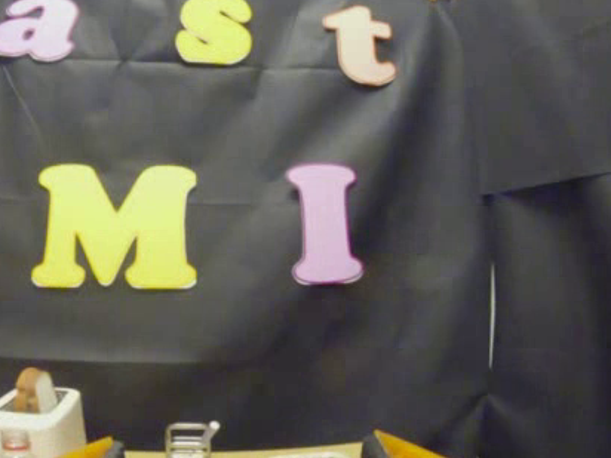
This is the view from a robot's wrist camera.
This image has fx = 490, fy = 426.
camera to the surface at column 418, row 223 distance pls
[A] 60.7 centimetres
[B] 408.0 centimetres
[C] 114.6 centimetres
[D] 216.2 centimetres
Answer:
C
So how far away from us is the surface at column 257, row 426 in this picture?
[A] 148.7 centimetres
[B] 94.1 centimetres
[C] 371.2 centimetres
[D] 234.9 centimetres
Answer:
B
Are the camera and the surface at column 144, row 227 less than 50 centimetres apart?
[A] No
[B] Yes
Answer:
A
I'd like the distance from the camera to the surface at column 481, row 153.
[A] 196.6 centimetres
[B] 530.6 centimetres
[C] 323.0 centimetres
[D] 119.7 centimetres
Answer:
D
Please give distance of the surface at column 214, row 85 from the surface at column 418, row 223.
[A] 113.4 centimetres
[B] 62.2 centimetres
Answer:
B
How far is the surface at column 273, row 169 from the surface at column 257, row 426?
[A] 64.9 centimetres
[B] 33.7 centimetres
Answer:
A
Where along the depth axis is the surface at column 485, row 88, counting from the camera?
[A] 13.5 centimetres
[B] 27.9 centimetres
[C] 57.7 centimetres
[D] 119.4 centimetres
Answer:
D
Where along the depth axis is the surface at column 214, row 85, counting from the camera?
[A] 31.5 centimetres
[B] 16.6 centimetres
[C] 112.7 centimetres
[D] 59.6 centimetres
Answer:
C
